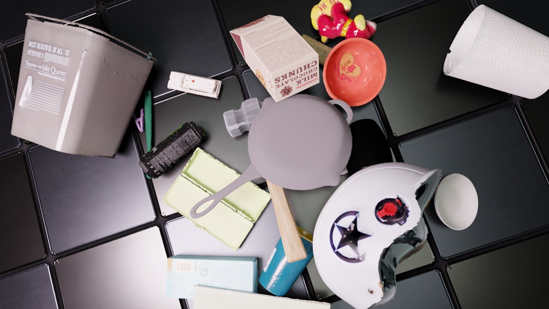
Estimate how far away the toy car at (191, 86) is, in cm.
82.4
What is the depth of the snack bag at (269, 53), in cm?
77.9
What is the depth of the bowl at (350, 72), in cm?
77.5
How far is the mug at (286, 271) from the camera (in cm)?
74.3
